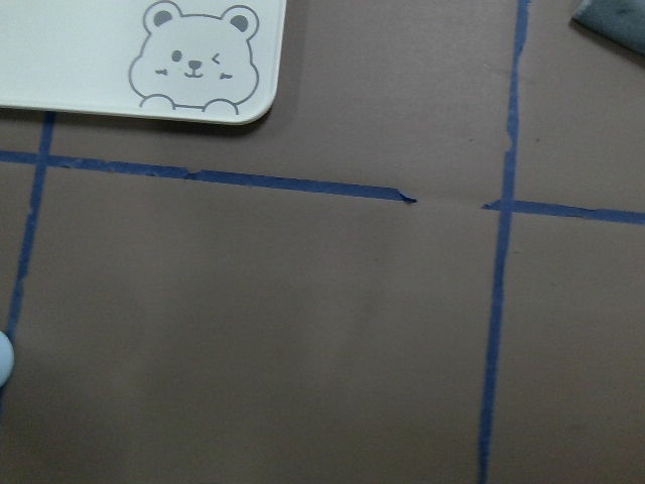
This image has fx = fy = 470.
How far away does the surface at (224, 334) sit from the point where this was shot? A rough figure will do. About 382mm.
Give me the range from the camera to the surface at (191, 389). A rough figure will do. About 378mm.
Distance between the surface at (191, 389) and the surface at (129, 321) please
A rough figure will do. About 77mm.
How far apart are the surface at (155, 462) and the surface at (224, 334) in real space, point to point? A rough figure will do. About 115mm.
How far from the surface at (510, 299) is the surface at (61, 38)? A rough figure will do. About 445mm.
